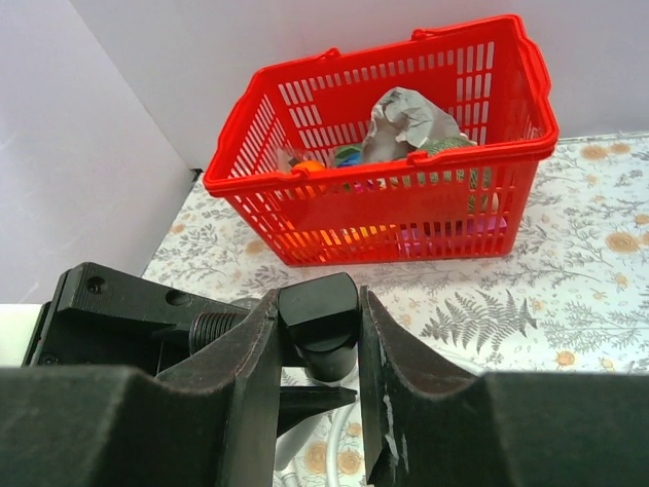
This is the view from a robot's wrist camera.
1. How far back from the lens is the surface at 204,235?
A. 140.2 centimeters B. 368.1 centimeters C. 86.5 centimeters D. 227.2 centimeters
C
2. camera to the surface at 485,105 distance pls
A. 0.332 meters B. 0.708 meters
B
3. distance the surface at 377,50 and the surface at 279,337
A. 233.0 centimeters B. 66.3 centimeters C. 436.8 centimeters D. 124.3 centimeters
B
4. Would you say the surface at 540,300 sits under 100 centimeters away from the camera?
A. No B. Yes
B
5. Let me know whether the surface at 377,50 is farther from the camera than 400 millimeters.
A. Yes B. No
A
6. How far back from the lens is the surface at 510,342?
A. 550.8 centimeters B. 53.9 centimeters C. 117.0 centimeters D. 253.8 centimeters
B
